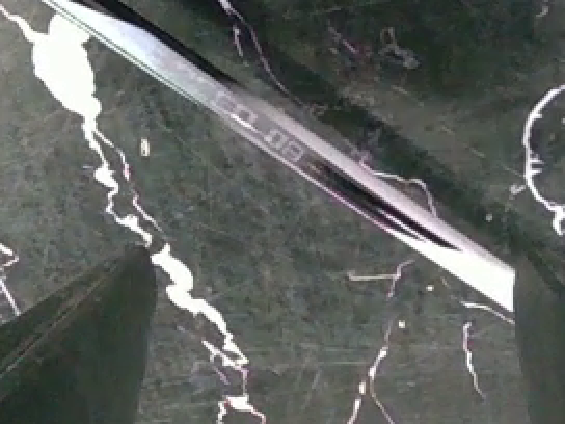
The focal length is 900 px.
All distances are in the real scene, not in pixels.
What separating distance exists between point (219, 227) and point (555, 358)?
80mm

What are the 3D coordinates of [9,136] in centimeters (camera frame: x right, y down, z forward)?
(-5.1, -1.5, 17.3)

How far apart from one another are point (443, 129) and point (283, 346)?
69 millimetres

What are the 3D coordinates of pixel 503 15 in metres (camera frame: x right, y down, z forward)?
(0.036, -0.031, 0.140)

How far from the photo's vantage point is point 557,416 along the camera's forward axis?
0.121m

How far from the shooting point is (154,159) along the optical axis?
0.171 meters

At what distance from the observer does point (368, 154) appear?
0.163 meters

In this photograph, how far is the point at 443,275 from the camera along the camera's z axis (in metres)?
0.180

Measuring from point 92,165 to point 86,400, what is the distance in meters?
0.069

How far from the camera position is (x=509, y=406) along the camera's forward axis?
0.206 m

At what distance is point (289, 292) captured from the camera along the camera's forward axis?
191mm

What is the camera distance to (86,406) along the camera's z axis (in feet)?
0.376

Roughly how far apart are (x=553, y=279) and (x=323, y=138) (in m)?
0.054

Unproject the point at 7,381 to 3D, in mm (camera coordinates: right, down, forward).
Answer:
(-27, 17, 92)

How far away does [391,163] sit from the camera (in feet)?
0.536

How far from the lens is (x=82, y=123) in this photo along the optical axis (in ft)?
0.552

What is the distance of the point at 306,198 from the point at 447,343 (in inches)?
1.93
